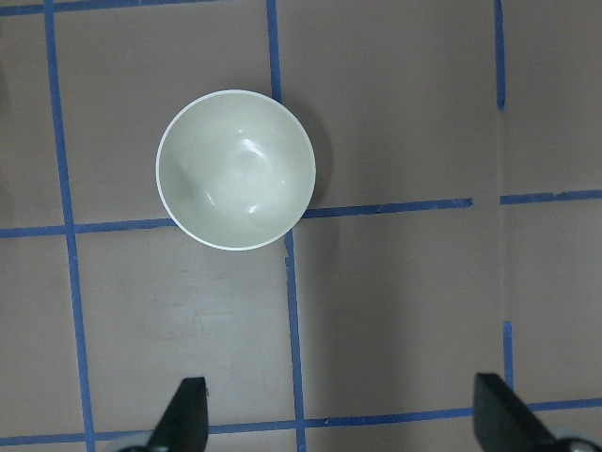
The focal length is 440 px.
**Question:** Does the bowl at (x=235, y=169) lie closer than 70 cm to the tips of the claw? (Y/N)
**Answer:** Y

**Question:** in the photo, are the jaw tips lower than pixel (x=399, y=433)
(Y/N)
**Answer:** N

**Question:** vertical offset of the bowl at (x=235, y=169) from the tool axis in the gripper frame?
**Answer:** up: 8.5 cm

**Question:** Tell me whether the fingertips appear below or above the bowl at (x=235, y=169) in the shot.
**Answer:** below

